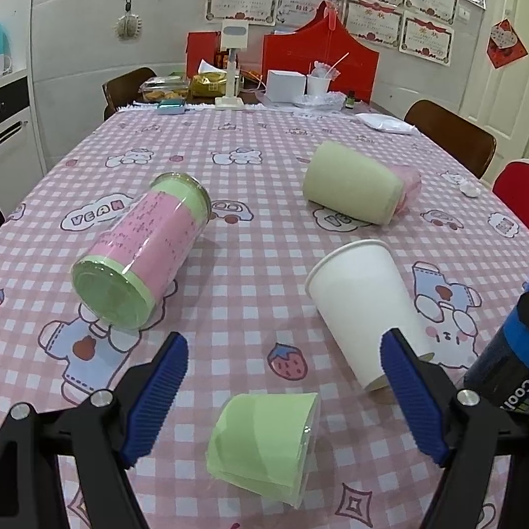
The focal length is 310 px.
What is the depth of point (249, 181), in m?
0.411
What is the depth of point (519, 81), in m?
1.443
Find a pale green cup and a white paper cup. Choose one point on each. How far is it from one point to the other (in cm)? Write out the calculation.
Pale green cup: at (356, 189), depth ≈ 32.5 cm
White paper cup: at (361, 310), depth ≈ 18.8 cm
Gap in the image plane ≈ 10.9 cm
Depth gap = 32.5 - 18.8 = 13.7 cm
Total distance = sqrt(gap in the image plane^2 + depth gap^2) = sqrt(10.9^2 + 13.7^2) = 17.5 cm
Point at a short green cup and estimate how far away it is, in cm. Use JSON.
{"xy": [263, 446], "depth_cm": 11.4}
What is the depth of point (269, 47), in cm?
90.0
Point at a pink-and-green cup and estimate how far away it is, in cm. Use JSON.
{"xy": [140, 255], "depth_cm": 18.9}
